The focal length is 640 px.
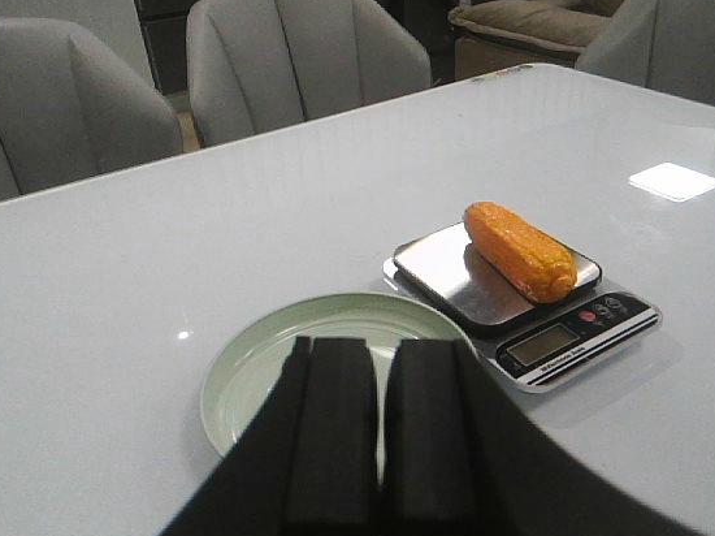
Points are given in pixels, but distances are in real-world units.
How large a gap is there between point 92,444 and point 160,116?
0.715 m

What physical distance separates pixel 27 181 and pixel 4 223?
35.6 centimetres

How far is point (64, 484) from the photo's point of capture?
436mm

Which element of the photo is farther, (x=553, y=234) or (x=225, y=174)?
(x=225, y=174)

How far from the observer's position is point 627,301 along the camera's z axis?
510mm

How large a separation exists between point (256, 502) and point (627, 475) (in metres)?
0.388

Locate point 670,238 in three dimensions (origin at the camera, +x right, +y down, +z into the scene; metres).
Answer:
(0.309, -0.029, 0.622)

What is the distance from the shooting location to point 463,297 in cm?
50.8

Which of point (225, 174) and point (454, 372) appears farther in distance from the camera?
point (225, 174)

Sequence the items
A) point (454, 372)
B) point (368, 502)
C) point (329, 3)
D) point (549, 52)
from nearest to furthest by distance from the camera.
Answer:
point (368, 502), point (454, 372), point (329, 3), point (549, 52)

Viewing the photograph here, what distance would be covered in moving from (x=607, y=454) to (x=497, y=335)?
0.111m

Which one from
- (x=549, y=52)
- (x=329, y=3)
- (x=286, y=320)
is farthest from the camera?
(x=549, y=52)

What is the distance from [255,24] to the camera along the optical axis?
1.208 metres

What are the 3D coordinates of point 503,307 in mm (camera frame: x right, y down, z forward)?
(114, 31, 494)

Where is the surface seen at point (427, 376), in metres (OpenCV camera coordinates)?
(0.011, 0.018, 0.105)

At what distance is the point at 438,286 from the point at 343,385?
0.427 metres

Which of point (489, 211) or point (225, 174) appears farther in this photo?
point (225, 174)

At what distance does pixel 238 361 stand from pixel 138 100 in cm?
71.0

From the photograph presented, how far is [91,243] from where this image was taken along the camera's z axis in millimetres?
710

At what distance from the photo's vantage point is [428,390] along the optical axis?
3.99 inches

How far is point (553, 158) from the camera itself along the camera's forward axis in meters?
0.803

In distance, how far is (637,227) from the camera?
64.6cm

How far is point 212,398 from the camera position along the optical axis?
17.97 inches
